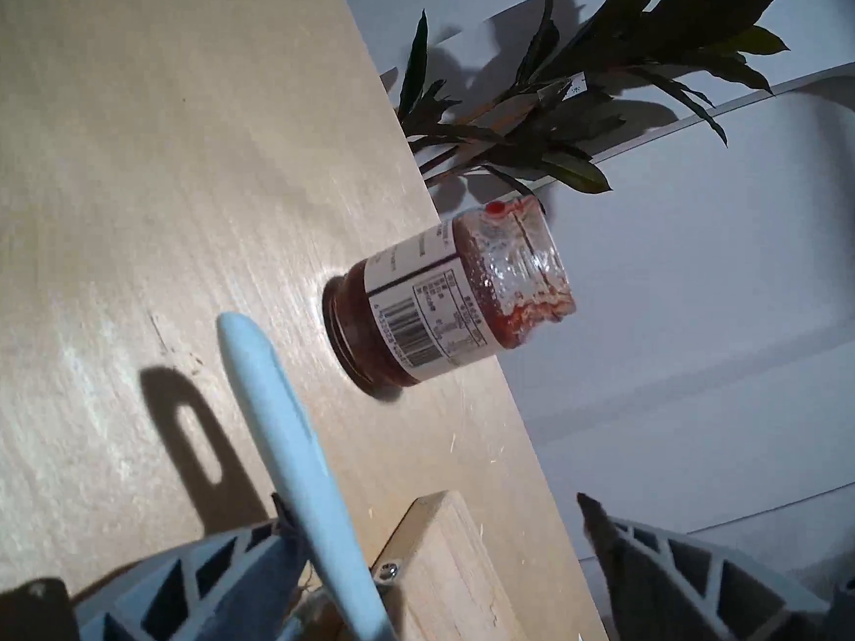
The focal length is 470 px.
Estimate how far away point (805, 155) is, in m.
1.37
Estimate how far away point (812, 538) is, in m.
1.74
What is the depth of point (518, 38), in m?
1.28
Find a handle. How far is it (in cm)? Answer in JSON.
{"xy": [285, 439], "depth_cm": 8.8}
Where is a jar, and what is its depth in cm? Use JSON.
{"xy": [463, 291], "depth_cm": 16.9}
